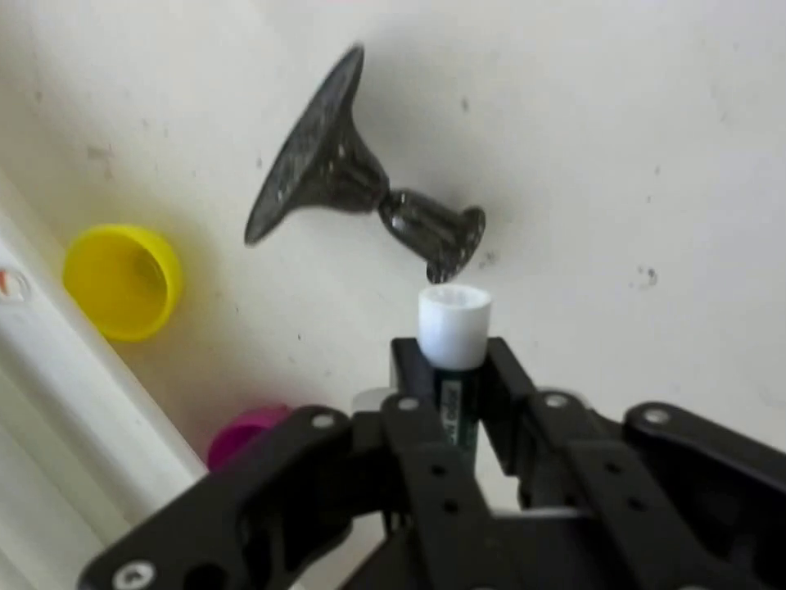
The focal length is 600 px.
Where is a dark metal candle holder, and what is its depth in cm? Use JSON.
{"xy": [327, 173], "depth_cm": 25.1}
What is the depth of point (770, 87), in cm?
25.7
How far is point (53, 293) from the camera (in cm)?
27.4
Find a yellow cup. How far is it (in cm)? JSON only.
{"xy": [123, 275], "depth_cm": 32.9}
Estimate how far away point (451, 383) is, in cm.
15.7
